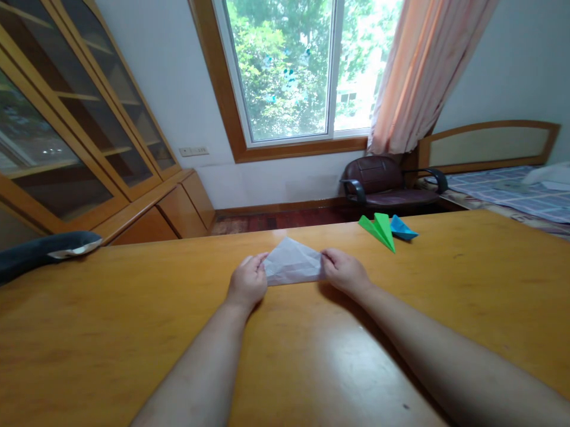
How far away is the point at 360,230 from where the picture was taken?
1.902ft

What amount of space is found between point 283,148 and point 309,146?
0.721 feet

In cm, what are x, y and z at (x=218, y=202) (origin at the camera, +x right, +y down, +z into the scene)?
(-71.4, -16.2, 191.3)

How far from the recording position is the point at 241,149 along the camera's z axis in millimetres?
1552

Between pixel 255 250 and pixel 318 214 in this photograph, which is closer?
pixel 255 250

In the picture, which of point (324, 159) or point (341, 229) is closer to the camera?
point (341, 229)

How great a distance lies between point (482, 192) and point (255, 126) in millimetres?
4940

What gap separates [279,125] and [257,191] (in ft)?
13.098

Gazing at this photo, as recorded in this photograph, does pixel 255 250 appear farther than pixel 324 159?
No

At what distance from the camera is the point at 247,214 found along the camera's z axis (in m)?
1.977

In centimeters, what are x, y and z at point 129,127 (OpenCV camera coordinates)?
(-88.2, -65.2, 96.9)

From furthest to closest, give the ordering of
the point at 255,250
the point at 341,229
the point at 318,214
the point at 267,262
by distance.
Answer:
1. the point at 318,214
2. the point at 341,229
3. the point at 255,250
4. the point at 267,262

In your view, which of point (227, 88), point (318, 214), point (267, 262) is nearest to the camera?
point (267, 262)

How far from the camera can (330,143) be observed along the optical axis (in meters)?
1.634

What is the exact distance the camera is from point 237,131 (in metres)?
1.449

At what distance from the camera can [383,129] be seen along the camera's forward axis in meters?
1.563

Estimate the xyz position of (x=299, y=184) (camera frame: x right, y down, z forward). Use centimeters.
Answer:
(13.3, -39.0, 187.2)

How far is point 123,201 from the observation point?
2.947ft

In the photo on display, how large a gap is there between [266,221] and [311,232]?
1352mm

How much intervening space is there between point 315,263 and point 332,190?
1643 millimetres

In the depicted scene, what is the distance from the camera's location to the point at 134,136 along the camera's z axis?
3.335 ft

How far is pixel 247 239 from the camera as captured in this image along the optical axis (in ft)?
1.896

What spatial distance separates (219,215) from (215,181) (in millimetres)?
506
